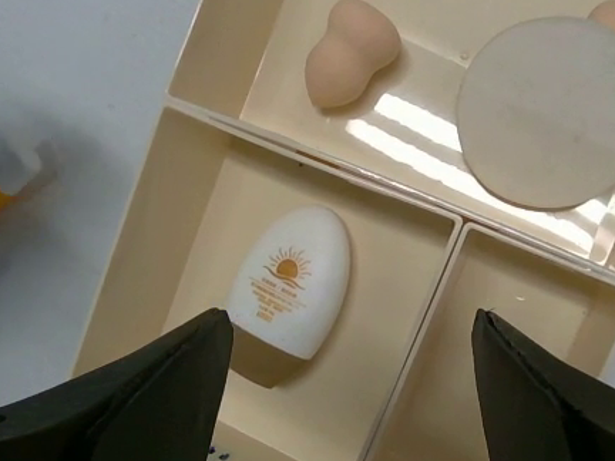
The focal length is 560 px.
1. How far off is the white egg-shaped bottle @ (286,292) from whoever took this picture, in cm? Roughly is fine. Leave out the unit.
29
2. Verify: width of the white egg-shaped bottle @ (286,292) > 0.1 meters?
Nope.
